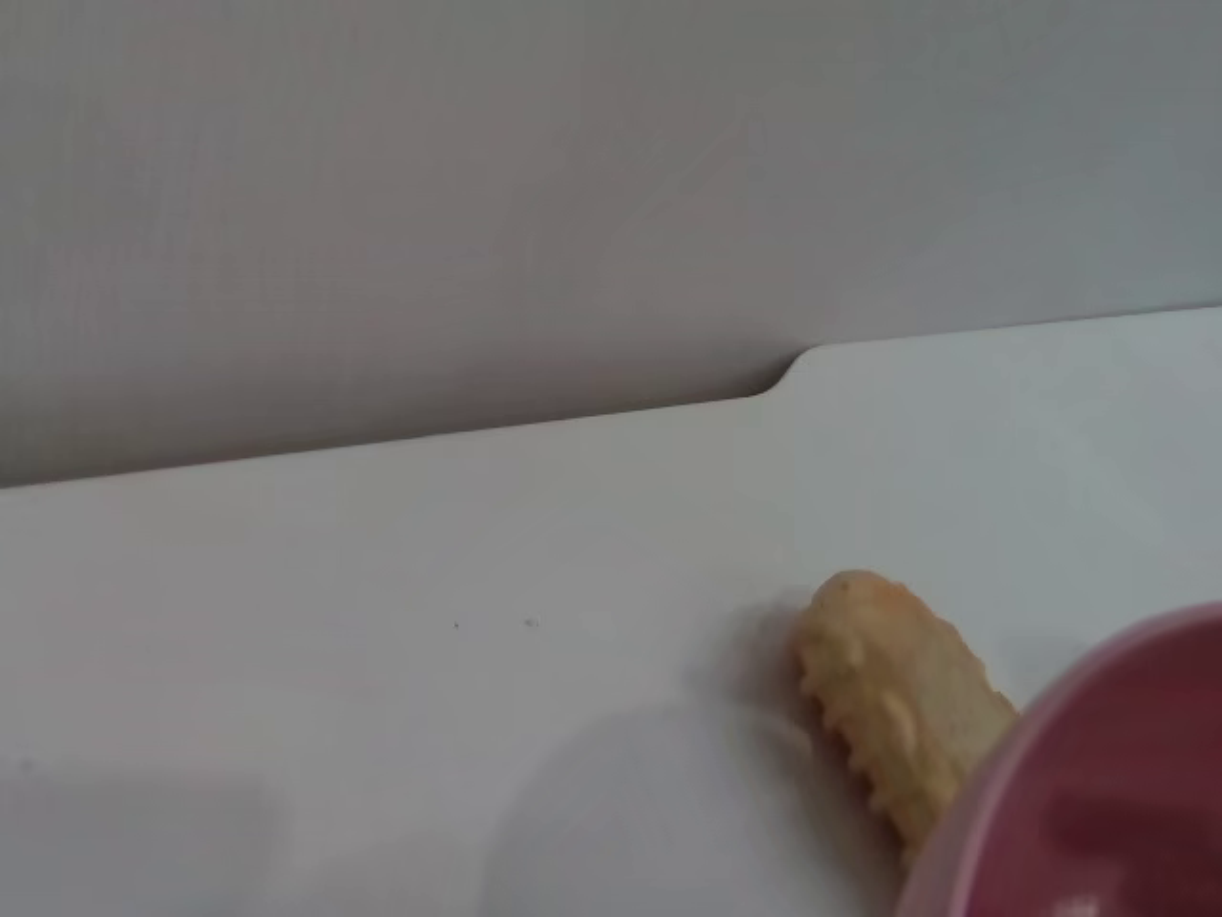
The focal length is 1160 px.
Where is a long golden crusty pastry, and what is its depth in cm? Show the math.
Position in the image: (900, 684)
Opposite edges: (839, 742), (976, 656)
Size in the image = √((976 - 839)² + (742 - 656)²) = 162 px
Real size ≈ 5.4 cm
Depth = focal length · real size / size in the image = 1160 · 5.4 / 162 = 38.7 cm
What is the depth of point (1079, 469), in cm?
54.4
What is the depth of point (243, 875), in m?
0.291
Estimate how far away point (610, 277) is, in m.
0.427
